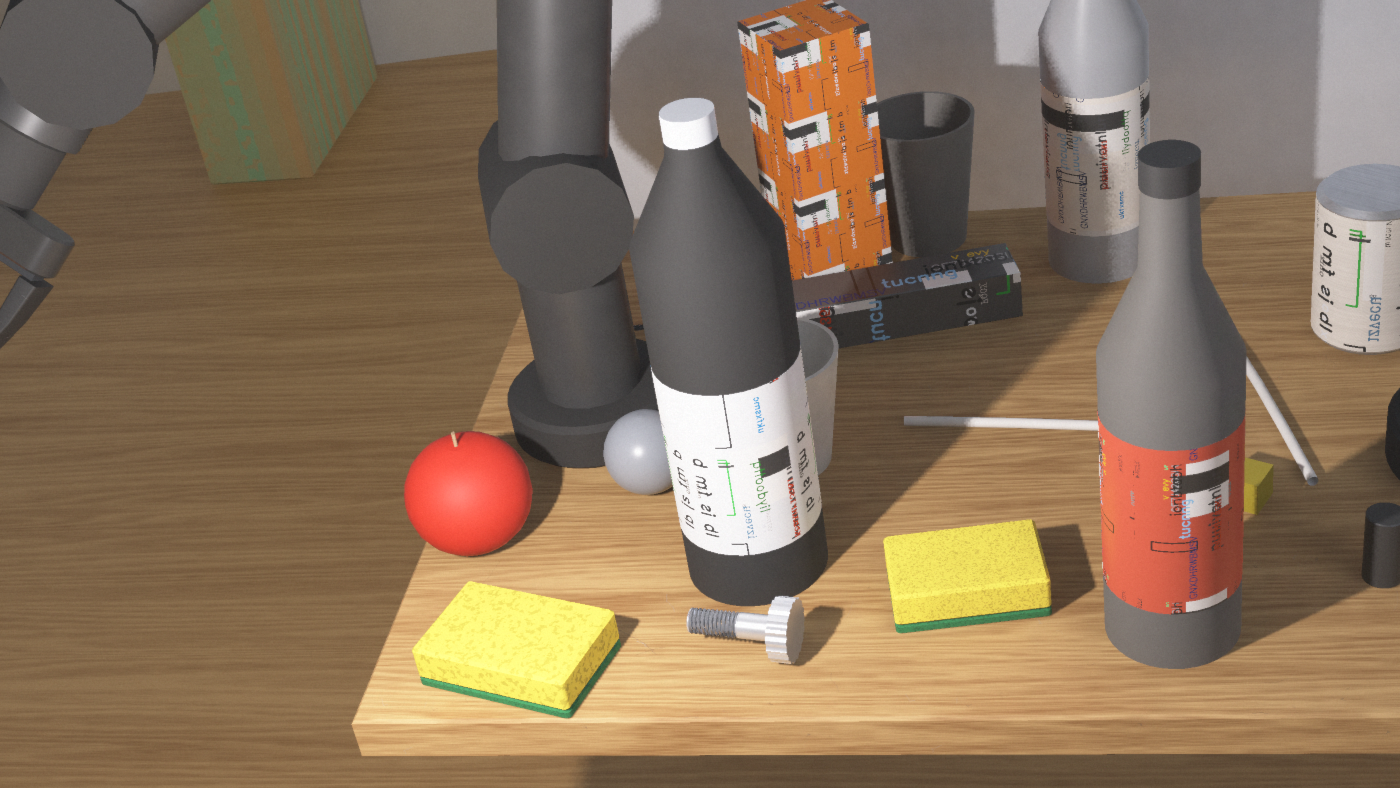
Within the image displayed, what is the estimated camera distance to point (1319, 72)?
158.3 centimetres

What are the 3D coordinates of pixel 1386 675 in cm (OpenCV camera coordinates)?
(37.2, 15.3, 102.9)

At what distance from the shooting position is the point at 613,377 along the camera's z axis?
50.82 inches

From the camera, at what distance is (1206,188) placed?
5.435 ft

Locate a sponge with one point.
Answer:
[967, 576]

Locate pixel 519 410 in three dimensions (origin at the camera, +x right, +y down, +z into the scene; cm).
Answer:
(-12.4, 1.1, 130.7)

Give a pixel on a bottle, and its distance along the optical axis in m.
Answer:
[1171,436], 0.970 m

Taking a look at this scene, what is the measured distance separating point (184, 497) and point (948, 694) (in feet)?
5.190

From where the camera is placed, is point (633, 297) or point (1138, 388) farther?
point (633, 297)

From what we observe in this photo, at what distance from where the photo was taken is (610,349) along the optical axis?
1.280 metres

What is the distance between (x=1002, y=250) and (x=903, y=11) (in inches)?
12.21

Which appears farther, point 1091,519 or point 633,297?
point 633,297

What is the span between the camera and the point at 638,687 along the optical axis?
1.107 meters

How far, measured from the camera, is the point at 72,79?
1159mm

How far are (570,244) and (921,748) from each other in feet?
1.274

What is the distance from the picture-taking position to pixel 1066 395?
1.290 meters

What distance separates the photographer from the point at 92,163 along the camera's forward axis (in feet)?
10.998

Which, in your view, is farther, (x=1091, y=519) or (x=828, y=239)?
(x=828, y=239)

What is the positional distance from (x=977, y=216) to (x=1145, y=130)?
0.193 meters
